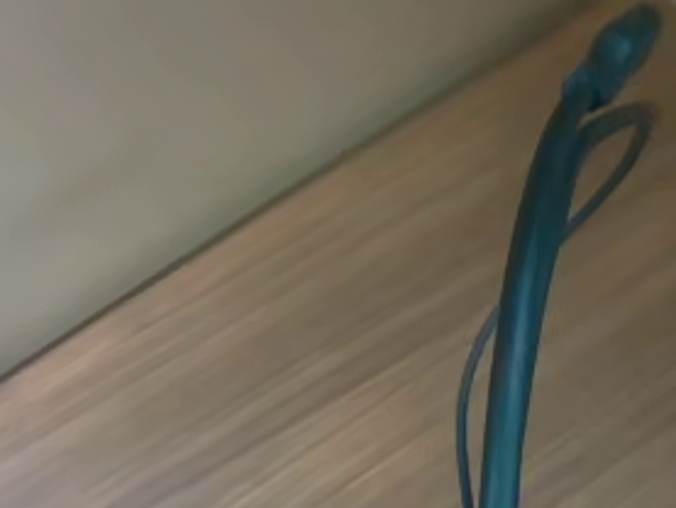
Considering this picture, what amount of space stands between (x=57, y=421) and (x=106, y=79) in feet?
0.672

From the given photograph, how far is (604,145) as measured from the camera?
490 millimetres

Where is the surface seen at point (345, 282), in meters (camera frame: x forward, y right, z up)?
(0.488, 0.006, -0.017)

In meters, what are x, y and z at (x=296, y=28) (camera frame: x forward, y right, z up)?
(0.439, -0.020, 0.121)

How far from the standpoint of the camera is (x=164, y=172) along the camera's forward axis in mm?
467

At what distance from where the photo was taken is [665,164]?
0.474m

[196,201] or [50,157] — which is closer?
[50,157]

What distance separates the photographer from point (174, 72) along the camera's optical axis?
421 millimetres

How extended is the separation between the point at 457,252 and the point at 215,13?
19.0 cm

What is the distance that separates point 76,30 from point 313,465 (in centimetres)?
24.5

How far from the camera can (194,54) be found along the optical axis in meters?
0.419

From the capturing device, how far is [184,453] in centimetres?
46.3

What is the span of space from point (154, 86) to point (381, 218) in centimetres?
15.5

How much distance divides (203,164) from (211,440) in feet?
0.516

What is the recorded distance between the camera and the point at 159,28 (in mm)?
396

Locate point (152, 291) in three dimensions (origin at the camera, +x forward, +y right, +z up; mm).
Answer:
(513, -110, -24)

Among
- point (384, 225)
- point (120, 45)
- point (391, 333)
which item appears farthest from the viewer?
point (384, 225)

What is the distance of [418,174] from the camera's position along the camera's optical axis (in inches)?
20.09

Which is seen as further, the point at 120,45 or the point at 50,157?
the point at 50,157

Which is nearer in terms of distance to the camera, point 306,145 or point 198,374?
point 198,374

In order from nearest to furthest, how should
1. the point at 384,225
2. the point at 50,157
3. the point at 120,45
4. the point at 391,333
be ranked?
the point at 120,45, the point at 50,157, the point at 391,333, the point at 384,225

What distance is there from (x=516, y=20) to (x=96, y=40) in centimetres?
27.7

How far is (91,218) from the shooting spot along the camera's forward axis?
1.529ft
